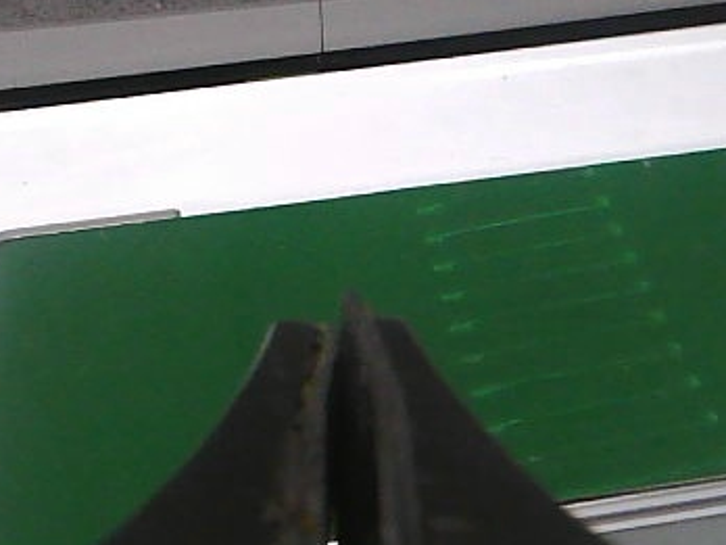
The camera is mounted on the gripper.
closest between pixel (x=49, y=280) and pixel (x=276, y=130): pixel (x=49, y=280)
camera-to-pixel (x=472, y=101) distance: 578 millimetres
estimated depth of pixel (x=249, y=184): 536 millimetres
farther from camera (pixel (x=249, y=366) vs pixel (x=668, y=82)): pixel (x=668, y=82)
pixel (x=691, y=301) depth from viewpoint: 394 millimetres
